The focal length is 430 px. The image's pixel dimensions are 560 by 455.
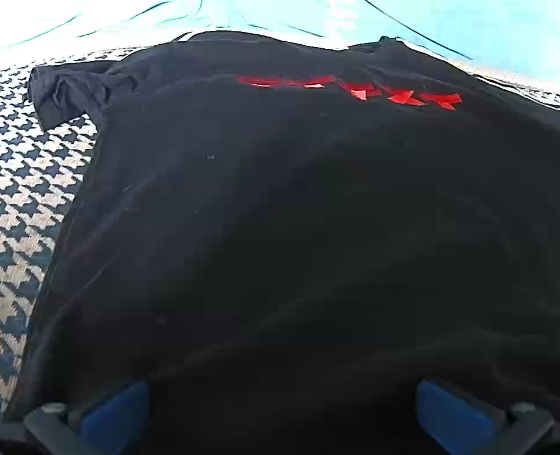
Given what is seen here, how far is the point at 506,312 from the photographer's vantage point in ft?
0.643

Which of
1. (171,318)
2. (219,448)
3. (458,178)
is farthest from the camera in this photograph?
(458,178)

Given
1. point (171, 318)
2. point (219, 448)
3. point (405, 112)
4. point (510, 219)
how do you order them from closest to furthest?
point (219, 448) < point (171, 318) < point (510, 219) < point (405, 112)

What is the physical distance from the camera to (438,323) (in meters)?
0.187

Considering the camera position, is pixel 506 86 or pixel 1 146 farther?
pixel 506 86

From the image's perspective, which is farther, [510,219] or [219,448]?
[510,219]

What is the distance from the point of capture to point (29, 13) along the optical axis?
449mm

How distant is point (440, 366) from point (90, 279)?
0.162 metres

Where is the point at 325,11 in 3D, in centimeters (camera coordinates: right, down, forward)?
(5.6, -27.9, 50.7)

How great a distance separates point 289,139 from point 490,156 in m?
0.165

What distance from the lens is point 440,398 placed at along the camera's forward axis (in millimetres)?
117

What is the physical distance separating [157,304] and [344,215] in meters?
0.114

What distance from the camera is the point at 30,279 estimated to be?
19.5 cm

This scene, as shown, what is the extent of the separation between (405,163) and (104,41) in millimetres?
397

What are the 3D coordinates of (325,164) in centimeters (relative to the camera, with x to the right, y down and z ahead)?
(2.9, -4.1, 27.8)

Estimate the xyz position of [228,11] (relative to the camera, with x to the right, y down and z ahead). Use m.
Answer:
(-0.064, -0.272, 0.492)

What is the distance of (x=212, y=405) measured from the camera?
0.147 m

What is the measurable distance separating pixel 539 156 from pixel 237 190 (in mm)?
272

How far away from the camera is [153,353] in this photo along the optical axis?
0.162m

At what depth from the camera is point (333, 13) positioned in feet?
1.670

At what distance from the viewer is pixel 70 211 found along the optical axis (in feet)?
0.744

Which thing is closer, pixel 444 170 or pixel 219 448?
pixel 219 448

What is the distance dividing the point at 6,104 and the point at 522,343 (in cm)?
45.4
